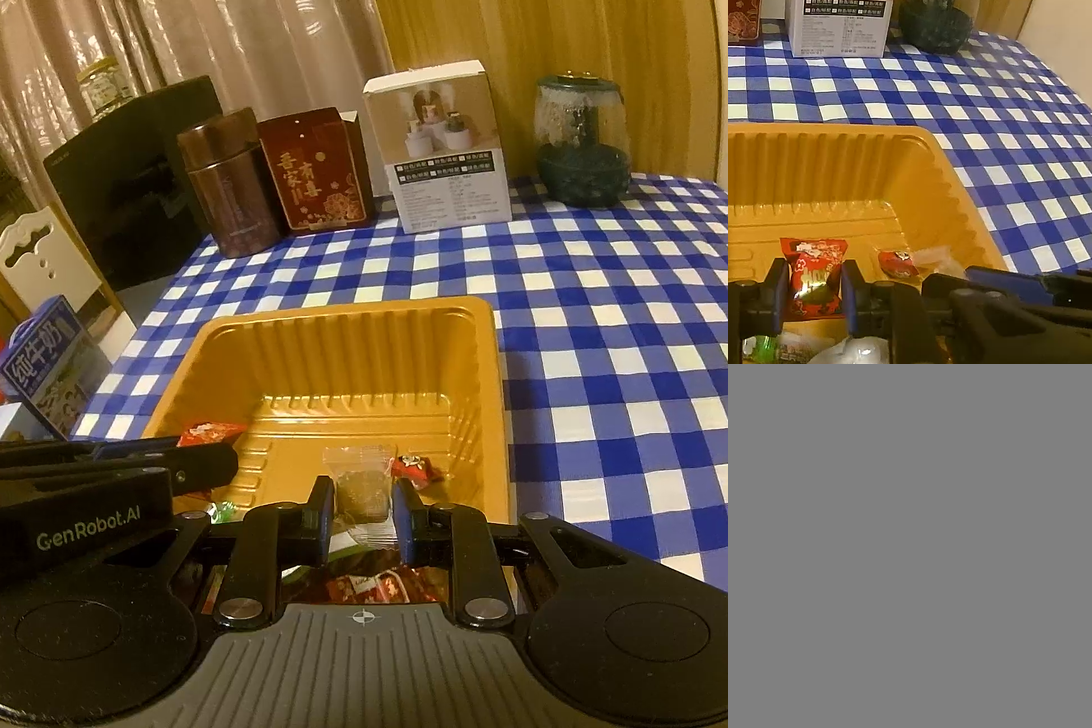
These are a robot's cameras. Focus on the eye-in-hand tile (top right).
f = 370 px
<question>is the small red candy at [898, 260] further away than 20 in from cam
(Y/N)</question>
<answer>N.</answer>
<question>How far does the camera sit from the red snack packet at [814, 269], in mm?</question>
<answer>145 mm.</answer>
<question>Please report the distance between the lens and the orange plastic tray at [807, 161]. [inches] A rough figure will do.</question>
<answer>11 in.</answer>
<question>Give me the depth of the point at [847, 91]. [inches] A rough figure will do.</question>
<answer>17 in.</answer>
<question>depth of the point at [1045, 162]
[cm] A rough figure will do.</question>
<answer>45 cm.</answer>
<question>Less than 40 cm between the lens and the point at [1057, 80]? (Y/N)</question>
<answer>N.</answer>
